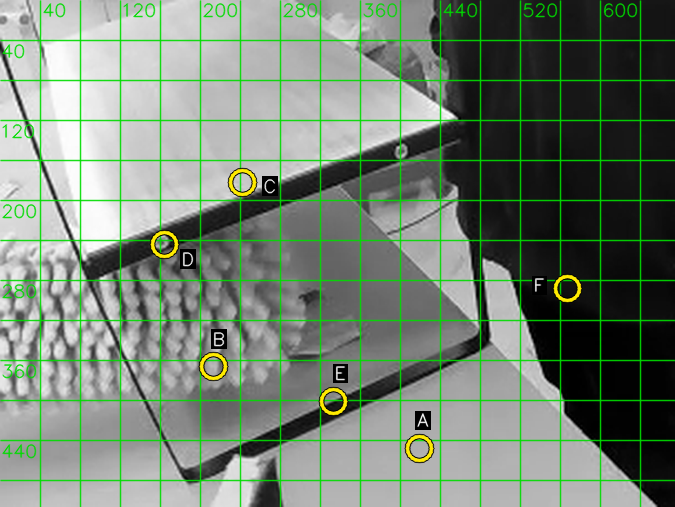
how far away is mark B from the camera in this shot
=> about 43.8 centimeters
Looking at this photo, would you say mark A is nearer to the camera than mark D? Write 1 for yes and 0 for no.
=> 0
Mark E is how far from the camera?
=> about 48.5 centimeters
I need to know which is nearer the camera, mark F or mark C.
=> mark C
